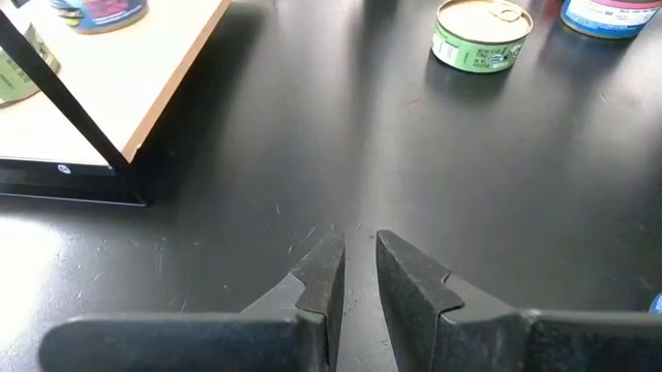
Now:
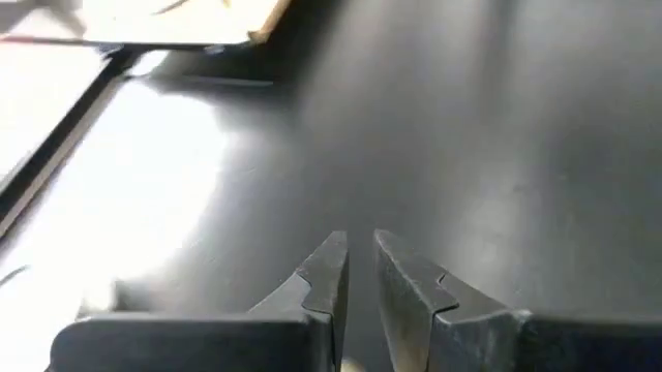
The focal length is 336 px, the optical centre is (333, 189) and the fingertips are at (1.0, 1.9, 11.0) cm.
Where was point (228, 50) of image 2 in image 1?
[77, 172]
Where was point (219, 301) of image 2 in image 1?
out of view
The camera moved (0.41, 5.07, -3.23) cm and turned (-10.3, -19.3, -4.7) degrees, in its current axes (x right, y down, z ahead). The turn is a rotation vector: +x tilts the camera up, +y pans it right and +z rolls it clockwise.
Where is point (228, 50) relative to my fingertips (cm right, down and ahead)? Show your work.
Match in image 1: (77, 172)
Lens distortion: small
With the camera's turn undone = (77, 172) rotated by (10.3, 19.3, 4.7) degrees = (224, 104)
Shift in y = 104 − 50 = 54 px
Pixels from centre = 104 − 189 = -85 px
Depth = (focal length × move down − pixels from centre × move ahead) / shift = (336 × 5.07 − (-85) × (-3.23)) / 54 = (1703.52 − 274.55) / 54 = 1428.97 / 54 = 26.5 cm
Right of the camera = (x − centre x) × depth / focal length = (228 − 333) × 26.5 / 336 = -8.3 cm
Down from the camera = (y − centre y) × depth / focal length = (50 − 189) × 26.5 / 336 = -11.0 cm
Offset = (right, down, depth) − fingertips = (-8.3, -11.0, 26.5) − (1.0, 1.9, 11.0) = (-9.3, -12.9, 15.5) cm
If I closed now, would that point be between the fingertips? no
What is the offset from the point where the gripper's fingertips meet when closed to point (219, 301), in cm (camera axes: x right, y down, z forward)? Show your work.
Match in image 1: out of view, so can't triangulate
Depth ≈ 20.7 cm
Right of the camera = (x − centre x) × depth / focal length = (219 − 333) × 20.7 / 336 = -7.0 cm
Down from the camera = (y − centre y) × depth / focal length = (301 − 189) × 20.7 / 336 = 6.9 cm
Offset = (right, down, depth) − fingertips = (-7.0, 6.9, 20.7) − (1.0, 1.9, 11.0) = (-8.0, 5.0, 9.7) cm
If I closed now, would that point be between the fingertips? no
